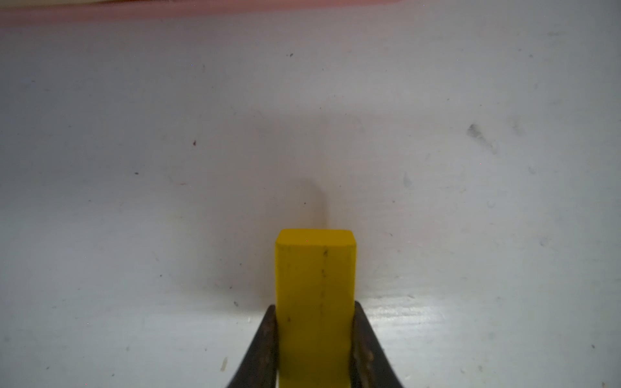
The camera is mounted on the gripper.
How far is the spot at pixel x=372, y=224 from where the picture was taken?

0.103 m

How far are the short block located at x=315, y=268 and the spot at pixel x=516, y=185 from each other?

0.099 m

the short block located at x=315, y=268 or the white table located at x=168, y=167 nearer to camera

the short block

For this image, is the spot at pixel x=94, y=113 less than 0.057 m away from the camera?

no

